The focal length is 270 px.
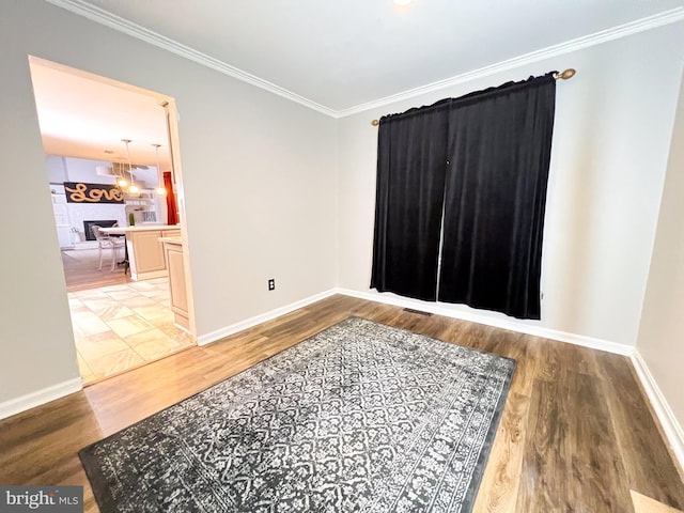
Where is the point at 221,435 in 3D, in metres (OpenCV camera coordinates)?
(-0.64, 0.95, 1.44)

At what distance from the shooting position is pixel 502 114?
2.45 m

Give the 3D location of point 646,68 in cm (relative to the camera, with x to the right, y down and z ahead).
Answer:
(219, -135, 196)

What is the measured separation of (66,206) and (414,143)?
418 inches

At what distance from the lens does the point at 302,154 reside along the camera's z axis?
325cm

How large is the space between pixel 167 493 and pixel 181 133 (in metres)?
2.31

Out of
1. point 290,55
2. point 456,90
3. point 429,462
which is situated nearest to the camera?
point 429,462

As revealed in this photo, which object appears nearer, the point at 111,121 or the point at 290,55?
the point at 290,55

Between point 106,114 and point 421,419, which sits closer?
point 421,419

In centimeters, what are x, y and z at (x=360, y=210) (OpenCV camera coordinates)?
(25, -62, 364)

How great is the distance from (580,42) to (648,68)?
494 millimetres

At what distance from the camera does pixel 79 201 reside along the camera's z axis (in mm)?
8430

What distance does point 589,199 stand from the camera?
224 centimetres

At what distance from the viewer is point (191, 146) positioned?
225 centimetres

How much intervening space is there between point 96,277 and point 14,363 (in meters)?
4.34

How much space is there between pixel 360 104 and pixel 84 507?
153 inches

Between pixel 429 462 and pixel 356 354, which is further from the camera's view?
pixel 356 354

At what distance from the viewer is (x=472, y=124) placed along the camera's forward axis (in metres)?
2.62

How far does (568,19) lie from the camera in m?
1.86

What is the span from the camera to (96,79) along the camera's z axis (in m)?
1.82

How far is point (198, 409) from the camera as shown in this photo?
164cm

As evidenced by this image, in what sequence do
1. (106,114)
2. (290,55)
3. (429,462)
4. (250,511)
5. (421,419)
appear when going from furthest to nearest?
(106,114), (290,55), (421,419), (429,462), (250,511)

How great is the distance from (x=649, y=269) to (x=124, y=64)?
4.10 metres
